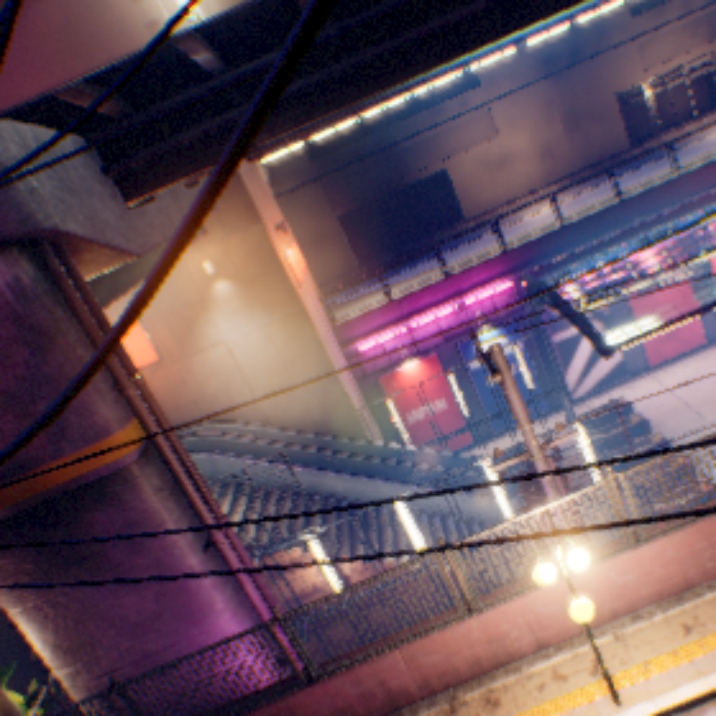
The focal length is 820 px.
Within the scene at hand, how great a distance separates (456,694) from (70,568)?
6.13 meters

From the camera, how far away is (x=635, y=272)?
33091mm

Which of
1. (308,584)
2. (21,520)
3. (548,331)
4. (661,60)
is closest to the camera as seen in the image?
(21,520)

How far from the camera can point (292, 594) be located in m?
22.6

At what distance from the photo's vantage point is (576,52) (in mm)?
50959

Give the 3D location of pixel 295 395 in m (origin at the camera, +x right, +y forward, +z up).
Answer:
(-2.08, 30.00, -1.53)

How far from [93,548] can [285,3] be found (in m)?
8.78

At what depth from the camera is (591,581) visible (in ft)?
36.1

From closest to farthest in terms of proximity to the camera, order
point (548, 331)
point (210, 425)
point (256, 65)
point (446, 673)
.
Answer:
1. point (446, 673)
2. point (256, 65)
3. point (210, 425)
4. point (548, 331)

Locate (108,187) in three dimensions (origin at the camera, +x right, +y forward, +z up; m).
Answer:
(-4.03, 14.93, 2.68)

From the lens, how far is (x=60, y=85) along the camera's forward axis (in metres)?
11.8

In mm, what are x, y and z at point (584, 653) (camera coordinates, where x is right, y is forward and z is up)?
(3232, 10853, -4216)

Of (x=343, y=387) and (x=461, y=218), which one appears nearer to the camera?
(x=343, y=387)

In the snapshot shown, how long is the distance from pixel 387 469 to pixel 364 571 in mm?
6039

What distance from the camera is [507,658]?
1129cm

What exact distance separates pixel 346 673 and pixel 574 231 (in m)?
25.1

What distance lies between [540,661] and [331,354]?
2009cm

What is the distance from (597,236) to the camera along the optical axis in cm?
3289

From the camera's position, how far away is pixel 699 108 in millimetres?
53709

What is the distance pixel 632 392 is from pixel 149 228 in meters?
23.1

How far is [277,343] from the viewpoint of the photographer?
29553 mm

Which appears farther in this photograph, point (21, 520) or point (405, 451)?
point (405, 451)

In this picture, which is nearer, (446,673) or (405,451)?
(446,673)
